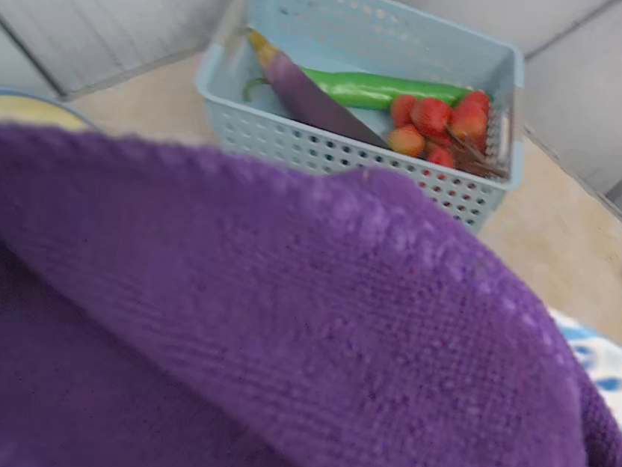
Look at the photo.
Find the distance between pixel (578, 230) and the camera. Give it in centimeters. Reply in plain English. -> The z-distance from the camera to pixel (578, 230) is 53.1 centimeters.
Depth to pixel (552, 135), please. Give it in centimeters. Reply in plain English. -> The range from the camera to pixel (552, 135) is 58.0 centimeters.
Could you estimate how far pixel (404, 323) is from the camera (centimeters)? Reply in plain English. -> The image puts pixel (404, 323) at a depth of 6.2 centimeters.
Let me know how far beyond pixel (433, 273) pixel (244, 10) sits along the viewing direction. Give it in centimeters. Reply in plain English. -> The difference in camera distance, pixel (244, 10) minus pixel (433, 273), is 46.7 centimeters.
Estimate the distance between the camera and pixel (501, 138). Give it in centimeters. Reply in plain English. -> Measured from the camera, pixel (501, 138) is 51.0 centimeters away.
